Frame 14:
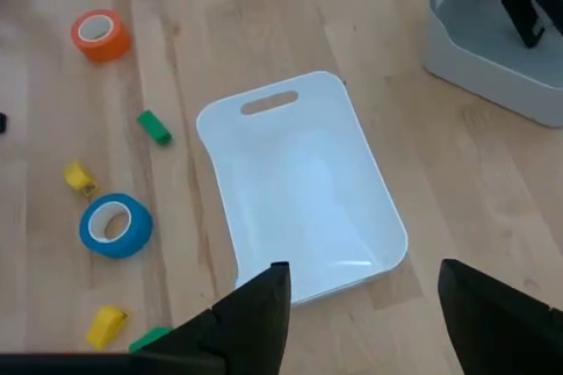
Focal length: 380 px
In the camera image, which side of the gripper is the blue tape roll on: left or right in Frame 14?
left
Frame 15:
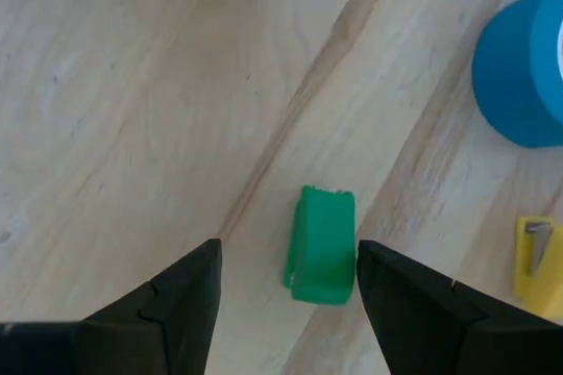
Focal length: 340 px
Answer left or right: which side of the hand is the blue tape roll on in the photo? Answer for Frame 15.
right
